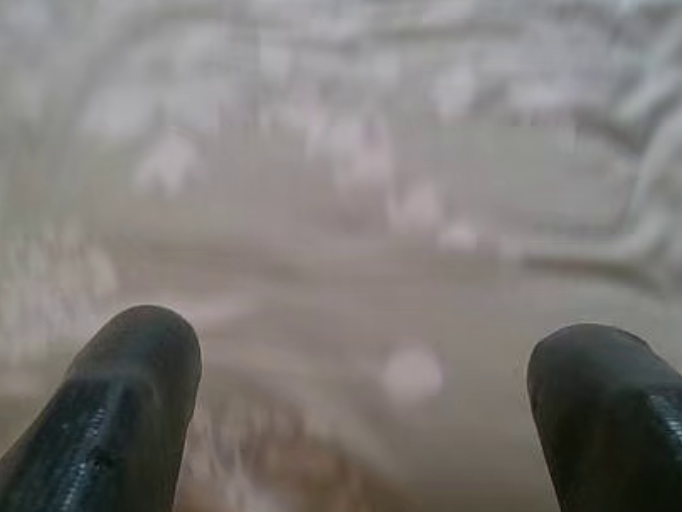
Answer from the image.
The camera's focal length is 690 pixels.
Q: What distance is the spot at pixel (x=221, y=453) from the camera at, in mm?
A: 242
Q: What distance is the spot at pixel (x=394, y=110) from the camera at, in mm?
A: 323
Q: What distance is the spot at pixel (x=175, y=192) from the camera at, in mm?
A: 292
